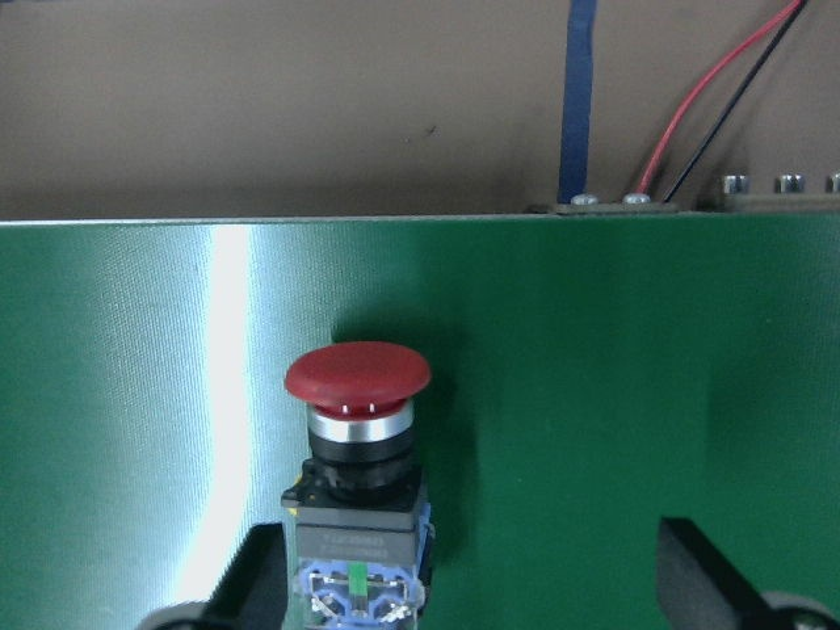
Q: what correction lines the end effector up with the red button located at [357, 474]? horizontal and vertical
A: Left 0.028 metres / up 0.017 metres
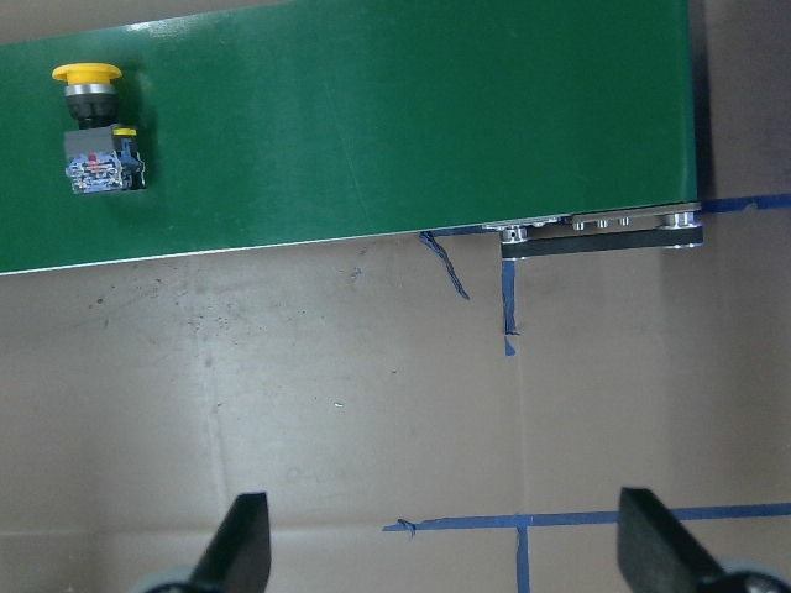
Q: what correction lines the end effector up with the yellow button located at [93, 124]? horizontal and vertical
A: Left 0.208 metres / up 0.144 metres
